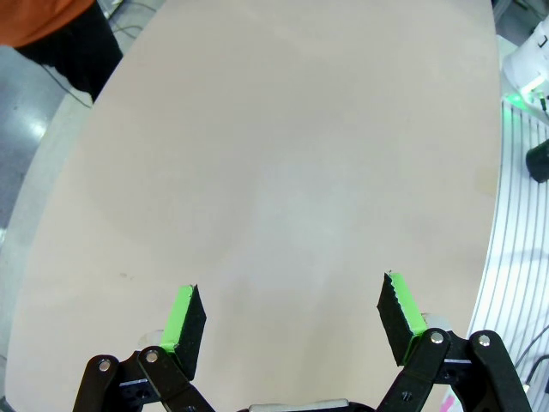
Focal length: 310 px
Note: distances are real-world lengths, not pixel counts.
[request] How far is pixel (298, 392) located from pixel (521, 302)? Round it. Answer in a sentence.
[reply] The segment joining pixel (298, 392) and pixel (521, 302) has a length of 19 inches.
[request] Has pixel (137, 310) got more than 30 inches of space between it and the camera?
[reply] No
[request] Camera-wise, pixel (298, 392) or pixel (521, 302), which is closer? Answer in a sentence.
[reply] For pixel (298, 392) versus pixel (521, 302), closer to the camera is pixel (298, 392).
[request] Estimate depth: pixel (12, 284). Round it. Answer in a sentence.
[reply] The distance between the camera and pixel (12, 284) comes out to 50 inches.
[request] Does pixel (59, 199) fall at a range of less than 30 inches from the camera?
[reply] Yes
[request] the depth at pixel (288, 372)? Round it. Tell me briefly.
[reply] Pixel (288, 372) has a depth from the camera of 13 inches.
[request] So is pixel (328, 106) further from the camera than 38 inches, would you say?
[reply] No
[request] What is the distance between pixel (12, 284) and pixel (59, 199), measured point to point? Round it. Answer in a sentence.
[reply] Measured in 3D, the distance from pixel (12, 284) to pixel (59, 199) is 60 inches.
